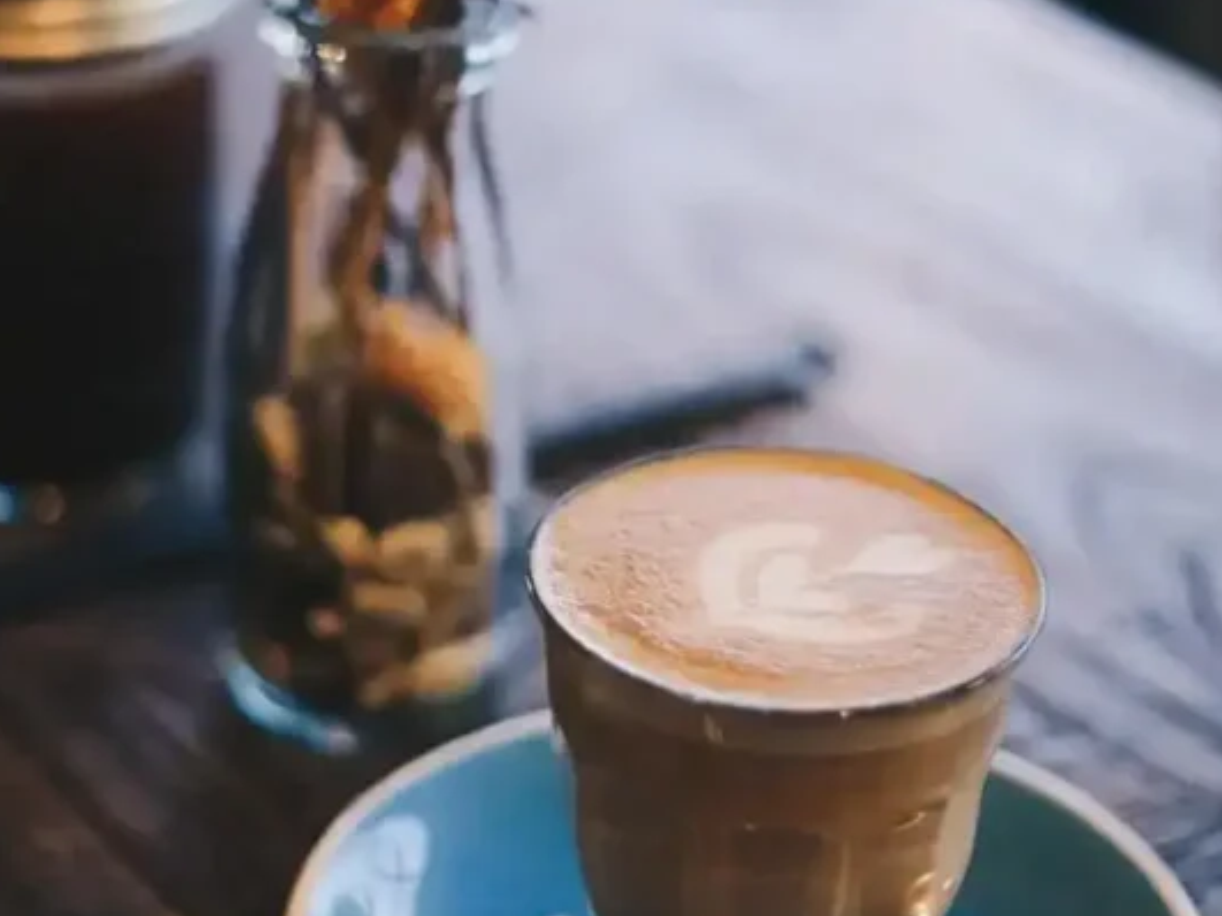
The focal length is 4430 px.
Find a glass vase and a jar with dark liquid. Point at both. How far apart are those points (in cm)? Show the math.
Glass vase: pixel (373, 392), depth: about 81.4 cm
Jar with dark liquid: pixel (14, 157), depth: about 88.4 cm
Difference across the image: about 8.6 cm
Depth difference = 88.4 - 81.4 = 7.0 cm
Distance = sqrt(difference across the image^2 + depth difference^2) = sqrt(8.6^2 + 7.0^2) = 11.1 cm
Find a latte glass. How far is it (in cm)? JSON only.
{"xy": [767, 822], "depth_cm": 70.4}
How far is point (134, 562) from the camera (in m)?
0.877
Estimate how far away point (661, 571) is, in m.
0.730
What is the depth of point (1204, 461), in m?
0.919
